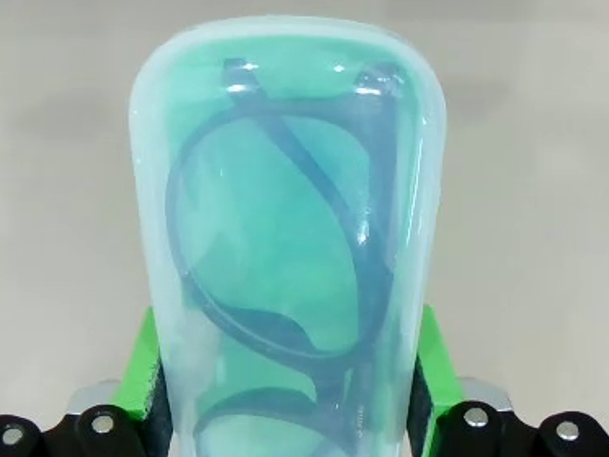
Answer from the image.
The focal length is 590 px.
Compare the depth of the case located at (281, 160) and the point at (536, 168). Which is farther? The point at (536, 168) is the more distant one.
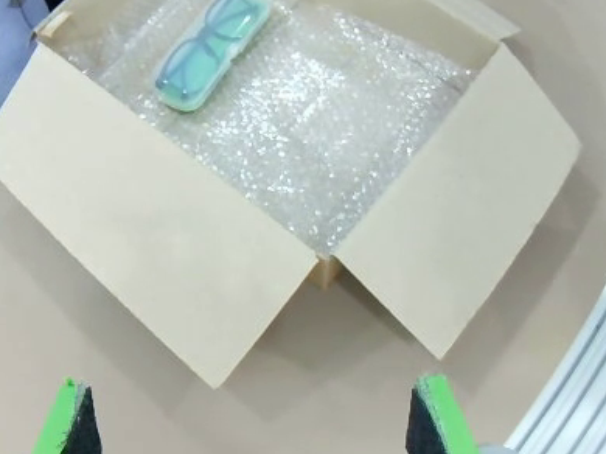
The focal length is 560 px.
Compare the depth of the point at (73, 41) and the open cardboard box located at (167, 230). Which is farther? The point at (73, 41) is the more distant one.
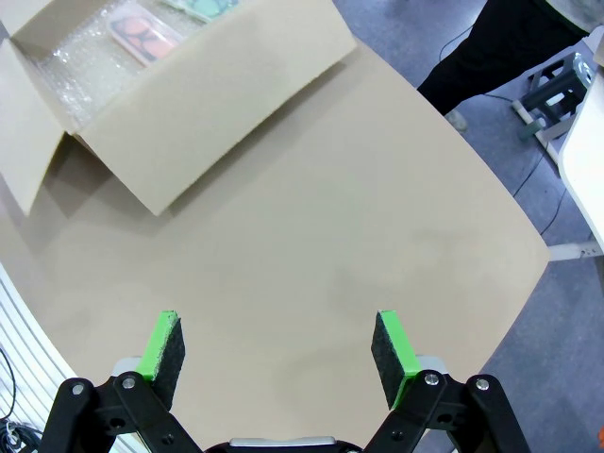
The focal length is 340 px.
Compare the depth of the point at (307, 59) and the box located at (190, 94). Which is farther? The point at (307, 59) is the more distant one.
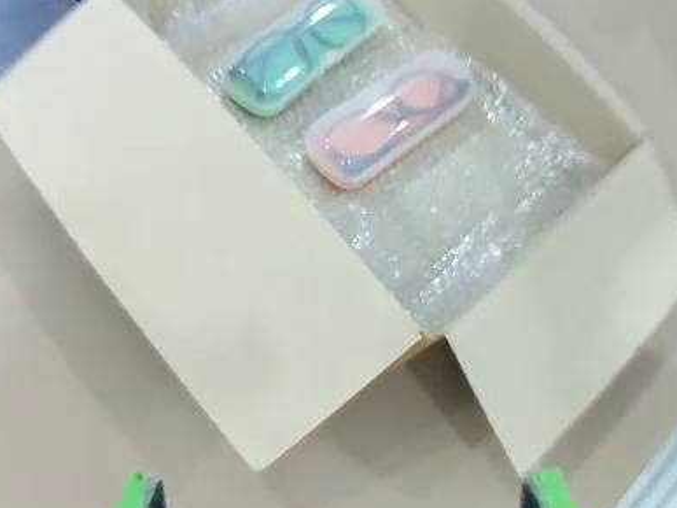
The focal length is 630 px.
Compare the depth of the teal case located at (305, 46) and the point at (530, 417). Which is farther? The teal case located at (305, 46) is the more distant one.
